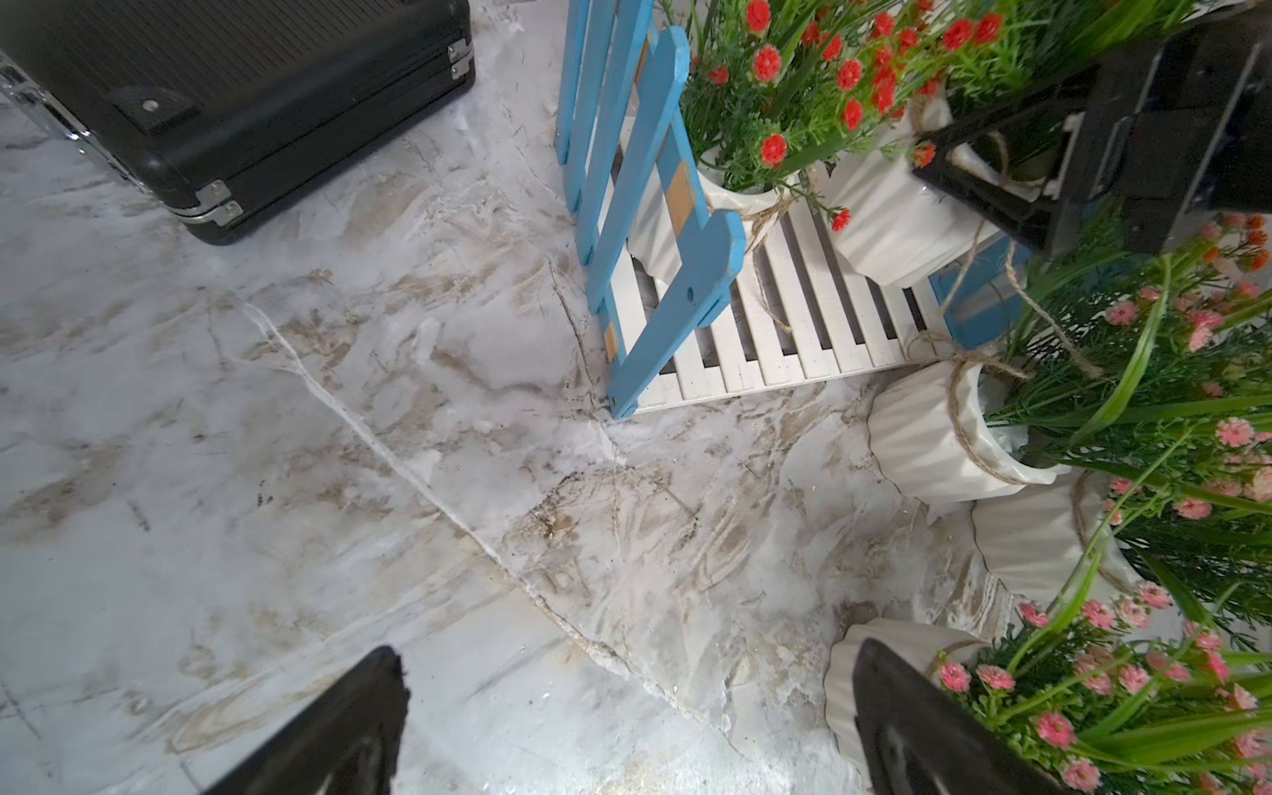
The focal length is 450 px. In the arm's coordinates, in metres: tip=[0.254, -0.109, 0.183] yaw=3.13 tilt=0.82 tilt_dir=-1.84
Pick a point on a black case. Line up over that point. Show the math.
Black case: pixel (218, 97)
Where the gripper would land: (550, 603)
Offset right in the image ~ -0.179 m
Offset up in the image ~ 0.224 m
Image right, in the arm's axes = (cos(yaw), sin(yaw)) = (cos(3.13), sin(3.13)) = (-1.000, 0.012)
Image up, in the arm's axes = (-sin(yaw), cos(yaw)) = (-0.012, -1.000)
Move = offset right * image right + offset up * image up = -0.179 * (-1.000, 0.012) + 0.224 * (-0.012, -1.000) = (0.176, -0.226) m
Target = tip + move = (0.254, -0.109) + (0.176, -0.226) = (0.430, -0.335) m
Length of the move = sqrt(0.176**2 + (-0.226)**2) = 0.286 m
Lined up before the move (within 0.02 m)? 0.286 >= 0.02, so no
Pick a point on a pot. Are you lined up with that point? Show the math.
Pot: pixel (929, 465)
Where the gripper would land: (550, 603)
Offset right in the image ~ 0.237 m
Offset up in the image ~ 0.077 m
Image right, in the arm's axes = (cos(yaw), sin(yaw)) = (cos(3.13), sin(3.13)) = (-1.000, 0.012)
Image up, in the arm's axes = (-sin(yaw), cos(yaw)) = (-0.012, -1.000)
Move = offset right * image right + offset up * image up = 0.237 * (-1.000, 0.012) + 0.077 * (-0.012, -1.000) = (-0.238, -0.074) m
Target = tip + move = (0.254, -0.109) + (-0.238, -0.074) = (0.016, -0.183) m
Length of the move = sqrt((-0.238)**2 + (-0.074)**2) = 0.249 m
Lined up (within 0.02 m)? 0.249 >= 0.02, so no
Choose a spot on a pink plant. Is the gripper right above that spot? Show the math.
Pink plant: pixel (956, 677)
Where the gripper would land: (550, 603)
Offset right in the image ~ 0.147 m
Offset up in the image ~ -0.020 m
Image right, in the arm's axes = (cos(yaw), sin(yaw)) = (cos(3.13), sin(3.13)) = (-1.000, 0.012)
Image up, in the arm's axes = (-sin(yaw), cos(yaw)) = (-0.012, -1.000)
Move = offset right * image right + offset up * image up = 0.147 * (-1.000, 0.012) + (-0.020) * (-0.012, -1.000) = (-0.147, 0.022) m
Target = tip + move = (0.254, -0.109) + (-0.147, 0.022) = (0.107, -0.087) m
Length of the move = sqrt((-0.147)**2 + 0.022**2) = 0.149 m
Lined up (within 0.02 m)? 0.149 >= 0.02, so no
